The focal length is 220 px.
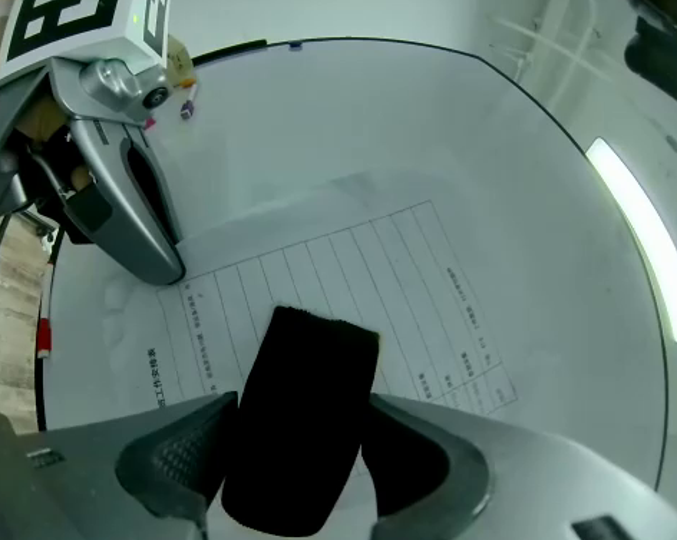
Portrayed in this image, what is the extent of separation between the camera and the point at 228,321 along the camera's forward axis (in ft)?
0.40

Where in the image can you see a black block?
(301, 413)

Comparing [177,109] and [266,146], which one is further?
[177,109]

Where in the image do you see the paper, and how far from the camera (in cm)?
(409, 292), 14.0 cm

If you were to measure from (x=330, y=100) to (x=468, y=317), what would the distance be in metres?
0.27

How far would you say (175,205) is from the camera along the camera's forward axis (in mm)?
155

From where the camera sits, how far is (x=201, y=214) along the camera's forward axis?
0.498 ft

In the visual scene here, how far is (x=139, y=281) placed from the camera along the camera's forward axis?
12.3cm

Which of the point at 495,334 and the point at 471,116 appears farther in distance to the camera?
the point at 471,116

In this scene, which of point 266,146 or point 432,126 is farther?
point 432,126

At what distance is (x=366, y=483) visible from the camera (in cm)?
9.3

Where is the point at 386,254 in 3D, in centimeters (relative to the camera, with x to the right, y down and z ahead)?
(3.2, -1.1, 14.9)

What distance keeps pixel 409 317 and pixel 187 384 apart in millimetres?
145

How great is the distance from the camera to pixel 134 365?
3.94 inches

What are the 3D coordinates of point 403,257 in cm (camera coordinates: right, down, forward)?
(4.4, -0.9, 14.9)

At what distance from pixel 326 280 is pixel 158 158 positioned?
24.0cm

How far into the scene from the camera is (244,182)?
0.550ft

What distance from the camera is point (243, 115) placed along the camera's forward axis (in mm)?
215

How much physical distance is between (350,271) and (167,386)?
5.58 inches
